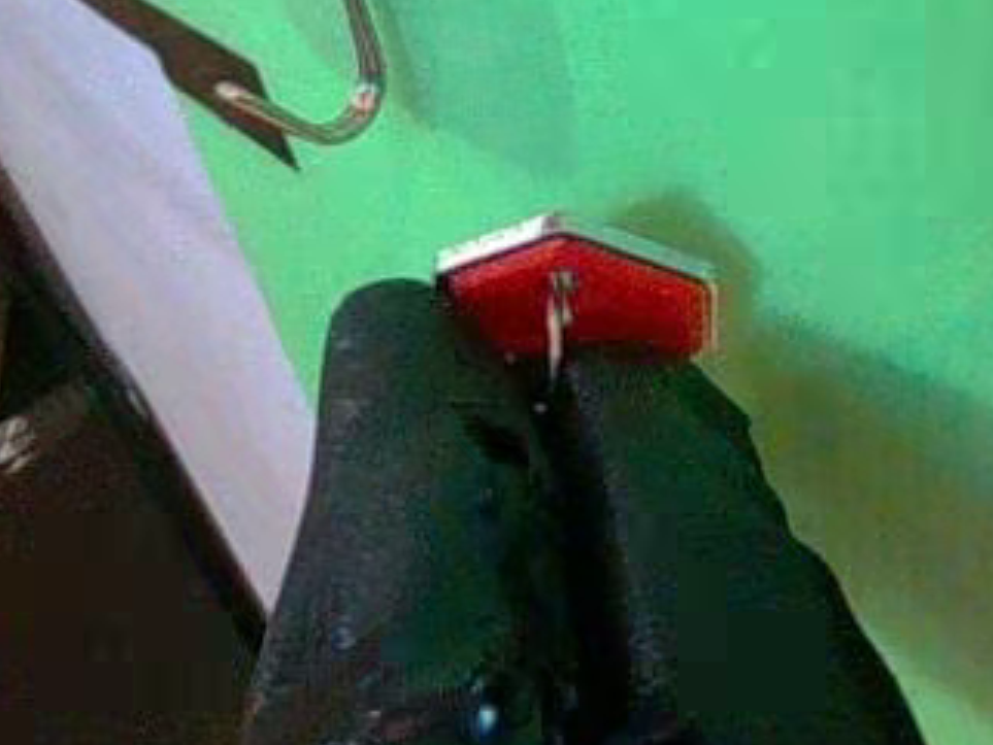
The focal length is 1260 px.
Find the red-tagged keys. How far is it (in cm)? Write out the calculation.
Pixel: (576, 295)
Edge pixels: (447, 290), (713, 290)
Size in the image = 713 - 447 = 266 px
Actual size ~ 2.1 cm
Depth = focal length * actual size / size in the image = 1260 * 2.1 / 266 = 9.9 cm
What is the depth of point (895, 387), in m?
0.09
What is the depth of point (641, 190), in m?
0.10
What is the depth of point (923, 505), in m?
0.10
